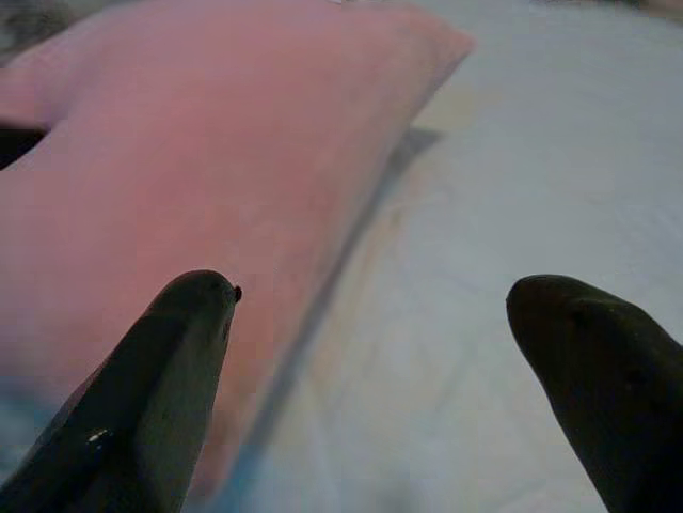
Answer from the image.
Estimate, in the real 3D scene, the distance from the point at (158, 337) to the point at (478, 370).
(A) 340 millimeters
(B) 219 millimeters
B
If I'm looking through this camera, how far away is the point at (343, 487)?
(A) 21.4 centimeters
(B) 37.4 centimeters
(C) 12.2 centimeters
A
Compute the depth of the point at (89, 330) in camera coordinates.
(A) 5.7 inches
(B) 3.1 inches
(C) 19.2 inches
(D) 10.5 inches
A
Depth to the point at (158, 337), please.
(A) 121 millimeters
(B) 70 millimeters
B
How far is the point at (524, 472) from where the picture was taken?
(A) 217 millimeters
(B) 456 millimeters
A
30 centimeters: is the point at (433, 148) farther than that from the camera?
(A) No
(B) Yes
B
